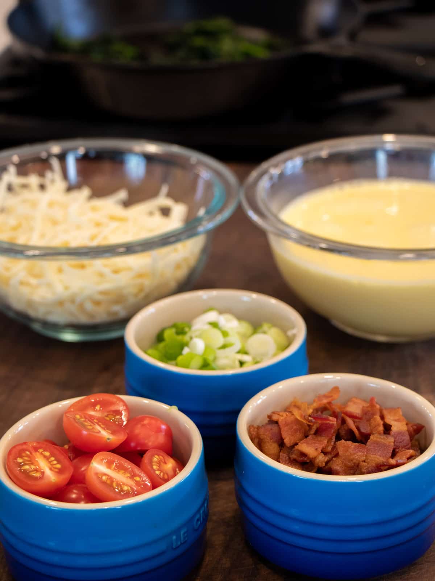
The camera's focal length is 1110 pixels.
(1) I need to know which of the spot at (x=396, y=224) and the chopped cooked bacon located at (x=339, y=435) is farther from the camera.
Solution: The spot at (x=396, y=224)
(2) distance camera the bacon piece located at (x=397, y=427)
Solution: 50.0 cm
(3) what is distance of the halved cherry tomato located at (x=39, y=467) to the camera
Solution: 47.3 cm
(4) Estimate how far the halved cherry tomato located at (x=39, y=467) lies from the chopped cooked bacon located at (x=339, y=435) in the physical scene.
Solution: 13.6 cm
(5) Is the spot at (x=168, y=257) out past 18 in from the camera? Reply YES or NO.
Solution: YES
